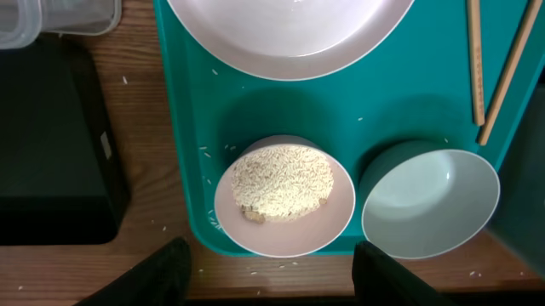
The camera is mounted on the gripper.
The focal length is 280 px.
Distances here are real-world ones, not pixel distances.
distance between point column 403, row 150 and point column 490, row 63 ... 101 mm.
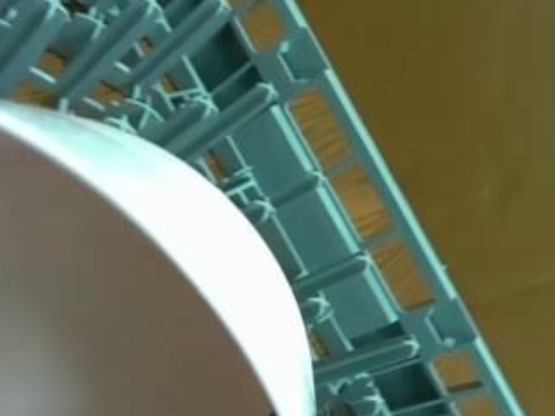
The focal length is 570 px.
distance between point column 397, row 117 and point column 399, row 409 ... 287 mm.
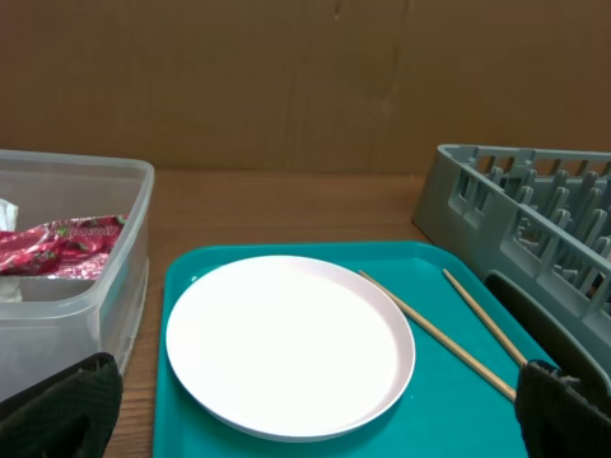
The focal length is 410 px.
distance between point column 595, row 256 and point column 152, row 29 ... 528 mm.
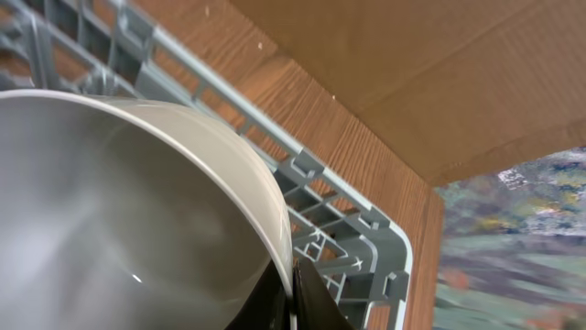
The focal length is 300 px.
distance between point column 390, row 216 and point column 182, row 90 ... 357 mm.
